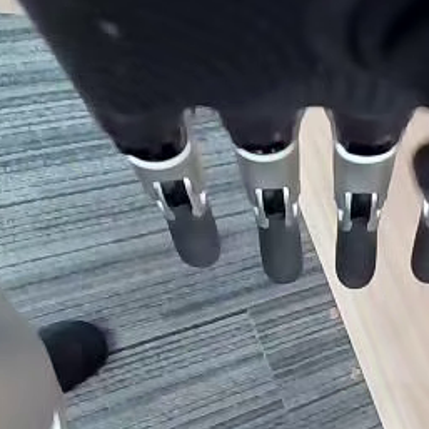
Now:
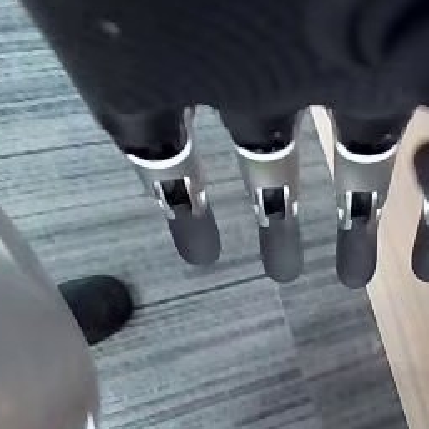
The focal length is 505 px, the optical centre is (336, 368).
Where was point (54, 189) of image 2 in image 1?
[27, 241]
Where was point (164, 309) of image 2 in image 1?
[141, 351]
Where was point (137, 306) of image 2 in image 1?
[113, 350]
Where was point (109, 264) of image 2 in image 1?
[84, 310]
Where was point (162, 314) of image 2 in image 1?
[139, 356]
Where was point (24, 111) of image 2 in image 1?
out of view
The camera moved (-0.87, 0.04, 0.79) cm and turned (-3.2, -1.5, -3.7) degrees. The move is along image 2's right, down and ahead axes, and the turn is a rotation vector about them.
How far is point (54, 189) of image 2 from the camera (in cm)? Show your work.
Match in image 1: (27, 241)
Lens distortion: small
With the camera's turn undone = (27, 241) rotated by (3.2, 1.5, 3.7) degrees = (50, 193)
Parallax in x = 50 − 54 = -4 px, too small to triangulate
Depth by eye ≈ 53.2 cm
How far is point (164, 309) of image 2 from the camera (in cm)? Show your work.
Match in image 1: (141, 351)
Lens distortion: small
With the camera's turn undone = (141, 351) rotated by (3.2, 1.5, 3.7) degrees = (158, 311)
Parallax in x = 158 − 164 = -6 px, too small to triangulate
Depth by eye ≈ 56.7 cm
